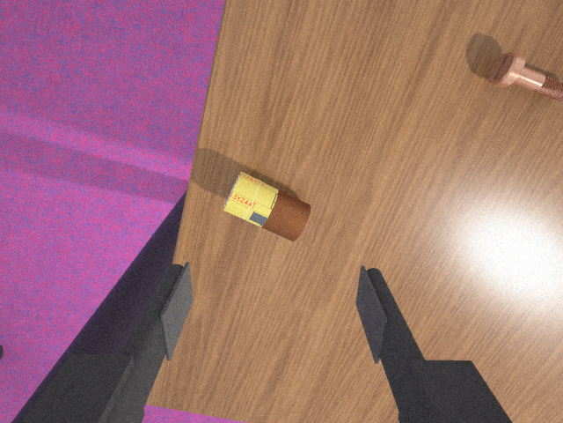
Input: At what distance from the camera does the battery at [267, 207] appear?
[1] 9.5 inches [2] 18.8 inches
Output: 1
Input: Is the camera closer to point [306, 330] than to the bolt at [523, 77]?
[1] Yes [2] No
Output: 2
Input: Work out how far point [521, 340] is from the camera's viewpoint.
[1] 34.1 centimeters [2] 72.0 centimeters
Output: 1
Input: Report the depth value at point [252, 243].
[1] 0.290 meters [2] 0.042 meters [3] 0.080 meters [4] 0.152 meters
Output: 1
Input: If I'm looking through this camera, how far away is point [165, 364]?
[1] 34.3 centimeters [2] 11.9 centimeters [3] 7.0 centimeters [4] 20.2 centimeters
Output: 1
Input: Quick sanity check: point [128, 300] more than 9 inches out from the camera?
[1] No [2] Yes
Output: 2
